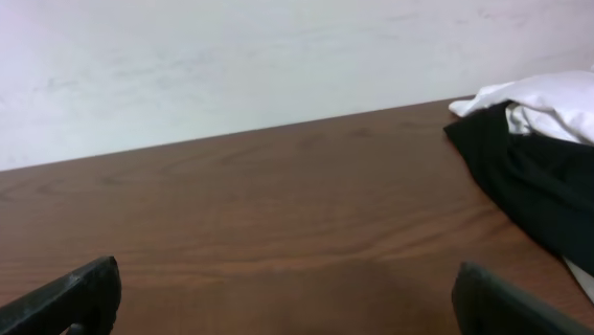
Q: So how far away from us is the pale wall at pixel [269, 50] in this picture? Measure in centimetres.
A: 54.7
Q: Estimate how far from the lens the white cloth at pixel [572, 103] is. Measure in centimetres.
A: 34.7
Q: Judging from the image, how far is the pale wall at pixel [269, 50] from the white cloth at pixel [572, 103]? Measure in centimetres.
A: 40.0
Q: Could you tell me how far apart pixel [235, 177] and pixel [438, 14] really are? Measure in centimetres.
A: 40.4
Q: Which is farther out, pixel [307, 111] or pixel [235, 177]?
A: pixel [307, 111]
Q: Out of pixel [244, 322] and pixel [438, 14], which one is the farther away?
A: pixel [438, 14]
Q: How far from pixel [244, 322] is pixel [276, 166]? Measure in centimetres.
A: 24.8
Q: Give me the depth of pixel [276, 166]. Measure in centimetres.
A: 49.2
